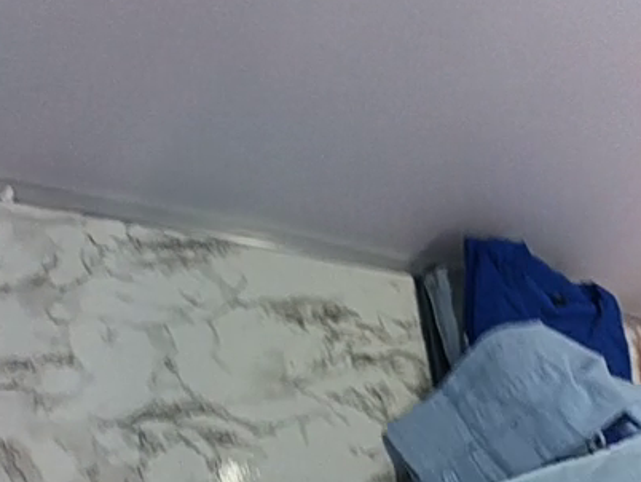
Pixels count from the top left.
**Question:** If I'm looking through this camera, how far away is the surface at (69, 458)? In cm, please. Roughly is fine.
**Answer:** 37 cm

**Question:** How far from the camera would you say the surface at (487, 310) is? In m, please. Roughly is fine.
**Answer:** 0.50 m

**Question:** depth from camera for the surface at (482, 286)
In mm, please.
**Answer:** 511 mm

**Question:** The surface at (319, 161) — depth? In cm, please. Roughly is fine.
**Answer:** 52 cm

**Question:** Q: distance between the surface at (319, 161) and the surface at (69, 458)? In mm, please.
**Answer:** 349 mm

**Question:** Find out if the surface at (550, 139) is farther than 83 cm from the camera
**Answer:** nope

